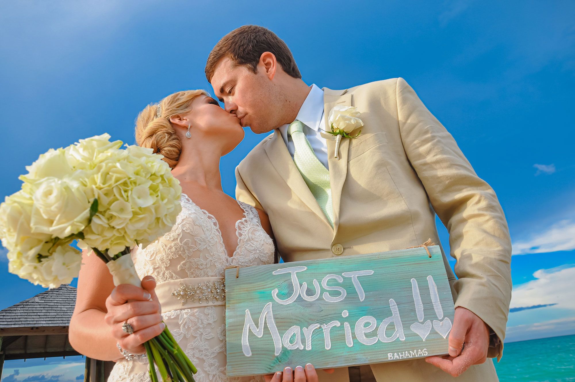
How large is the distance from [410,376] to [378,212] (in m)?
0.91

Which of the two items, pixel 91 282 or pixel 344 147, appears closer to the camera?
pixel 91 282

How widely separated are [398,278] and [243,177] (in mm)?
1614

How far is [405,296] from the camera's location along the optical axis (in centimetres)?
208

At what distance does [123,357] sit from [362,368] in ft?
4.40

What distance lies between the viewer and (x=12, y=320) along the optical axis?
34.4ft

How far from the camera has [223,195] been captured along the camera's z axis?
3170 mm

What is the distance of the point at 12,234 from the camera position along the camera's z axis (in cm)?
126

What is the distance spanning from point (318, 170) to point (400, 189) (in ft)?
1.88

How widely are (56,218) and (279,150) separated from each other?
2.03 meters

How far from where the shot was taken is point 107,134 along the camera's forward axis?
4.98ft

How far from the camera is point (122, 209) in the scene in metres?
1.33

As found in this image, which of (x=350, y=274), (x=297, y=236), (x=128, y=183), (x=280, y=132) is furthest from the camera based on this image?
(x=280, y=132)

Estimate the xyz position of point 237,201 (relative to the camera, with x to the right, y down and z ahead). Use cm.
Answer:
(-40, 8, 318)

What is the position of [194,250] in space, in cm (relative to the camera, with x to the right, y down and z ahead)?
(-55, 35, 236)

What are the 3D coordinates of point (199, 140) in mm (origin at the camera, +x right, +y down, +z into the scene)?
(-735, -417, 3342)

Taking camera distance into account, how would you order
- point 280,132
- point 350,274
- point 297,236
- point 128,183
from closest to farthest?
point 128,183 → point 350,274 → point 297,236 → point 280,132

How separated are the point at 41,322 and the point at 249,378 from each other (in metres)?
10.7

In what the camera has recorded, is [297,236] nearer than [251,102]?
Yes

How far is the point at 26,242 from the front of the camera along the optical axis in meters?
1.27

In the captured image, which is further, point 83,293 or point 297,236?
point 297,236

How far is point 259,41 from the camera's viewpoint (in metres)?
3.70

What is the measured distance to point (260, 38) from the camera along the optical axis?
3746mm
